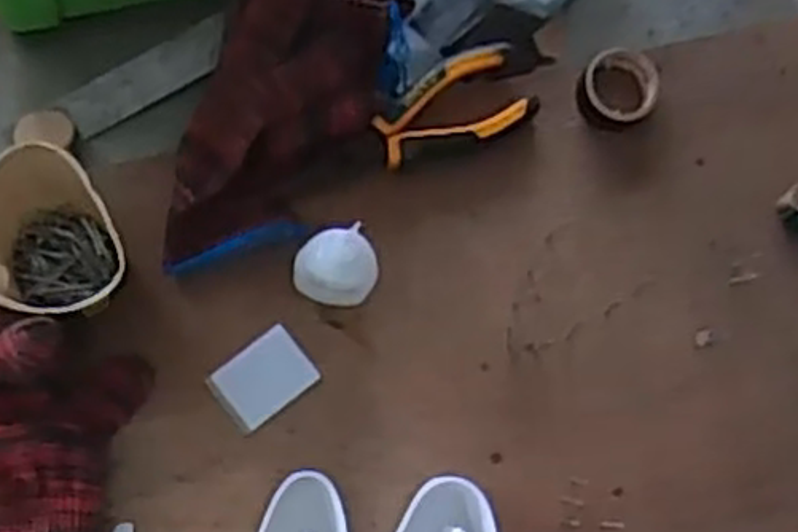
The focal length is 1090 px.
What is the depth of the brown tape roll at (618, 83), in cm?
64.1
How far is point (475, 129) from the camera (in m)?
0.621
